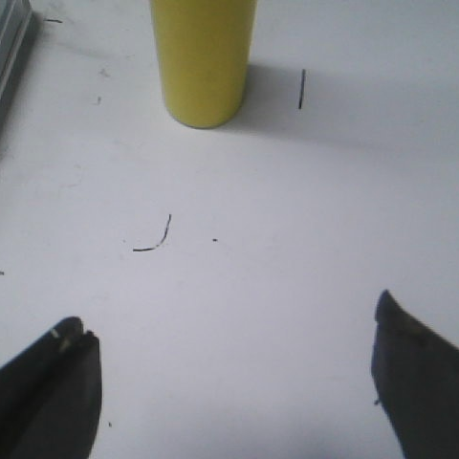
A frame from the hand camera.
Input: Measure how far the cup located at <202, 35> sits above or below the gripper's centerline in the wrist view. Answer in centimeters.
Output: up: 7.3 centimetres
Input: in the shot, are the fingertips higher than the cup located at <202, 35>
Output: no
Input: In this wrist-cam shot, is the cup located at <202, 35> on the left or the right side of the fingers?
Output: left
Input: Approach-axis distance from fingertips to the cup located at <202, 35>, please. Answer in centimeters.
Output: roughly 17.5 centimetres
